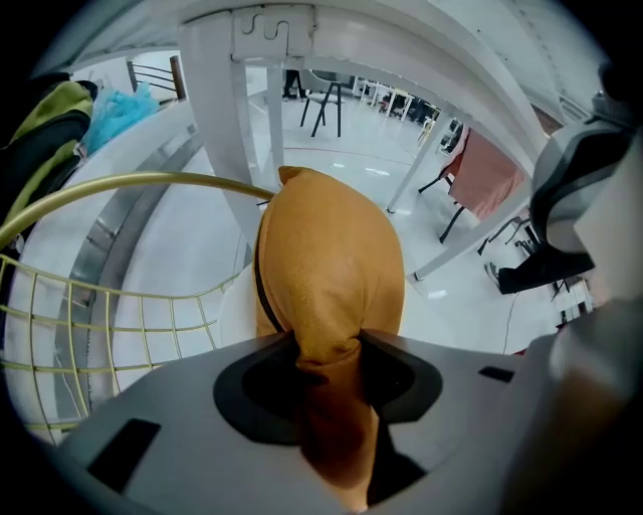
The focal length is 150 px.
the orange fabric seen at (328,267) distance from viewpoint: 10.4 cm
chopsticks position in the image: No chopsticks in view
